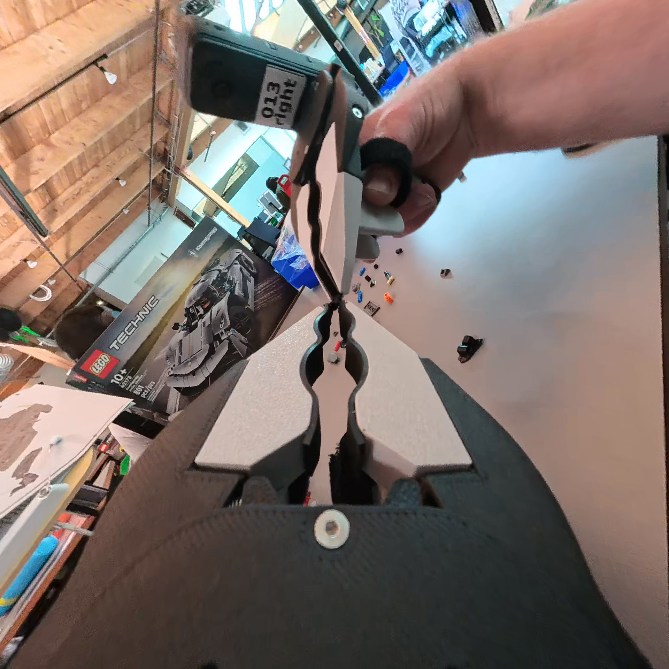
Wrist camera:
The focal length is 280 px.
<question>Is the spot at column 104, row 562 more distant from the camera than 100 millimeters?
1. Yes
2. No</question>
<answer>2</answer>
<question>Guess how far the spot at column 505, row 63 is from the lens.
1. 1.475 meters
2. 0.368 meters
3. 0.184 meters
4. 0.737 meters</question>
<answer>3</answer>
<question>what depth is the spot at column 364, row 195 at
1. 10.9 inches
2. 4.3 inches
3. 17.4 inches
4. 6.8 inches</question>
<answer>4</answer>
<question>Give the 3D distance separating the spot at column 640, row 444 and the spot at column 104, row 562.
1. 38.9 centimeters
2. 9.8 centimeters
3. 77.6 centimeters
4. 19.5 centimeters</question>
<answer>4</answer>
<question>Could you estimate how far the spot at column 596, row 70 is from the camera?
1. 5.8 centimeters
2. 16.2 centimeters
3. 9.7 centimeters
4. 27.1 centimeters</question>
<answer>2</answer>
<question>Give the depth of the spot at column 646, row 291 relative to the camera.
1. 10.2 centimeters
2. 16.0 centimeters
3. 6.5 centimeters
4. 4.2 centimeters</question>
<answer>2</answer>
